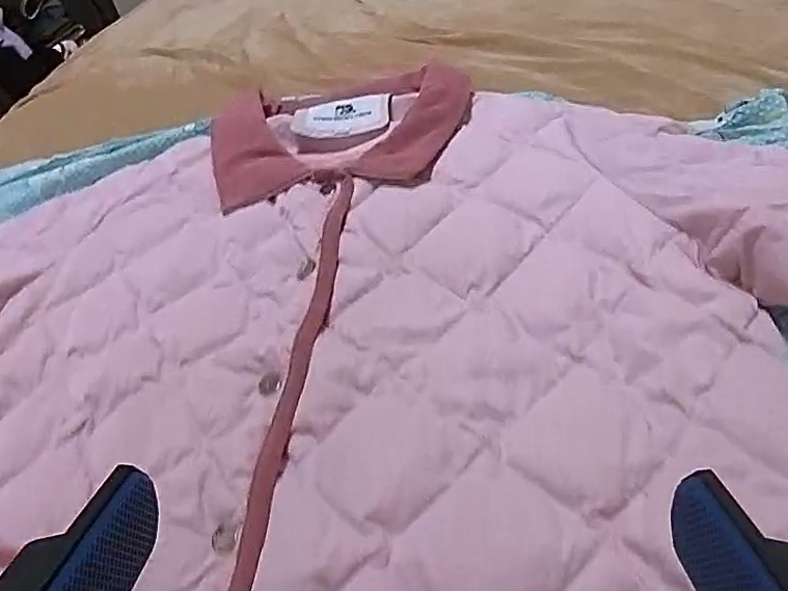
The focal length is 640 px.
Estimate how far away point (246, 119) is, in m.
0.482
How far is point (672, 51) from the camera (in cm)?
50.7
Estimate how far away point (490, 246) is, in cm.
34.1
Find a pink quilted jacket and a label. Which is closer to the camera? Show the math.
Pink quilted jacket: at (416, 383), depth ≈ 28.2 cm
Label: at (335, 121), depth ≈ 47.0 cm
Depths: 28.2 < 47.0
Closer: pink quilted jacket
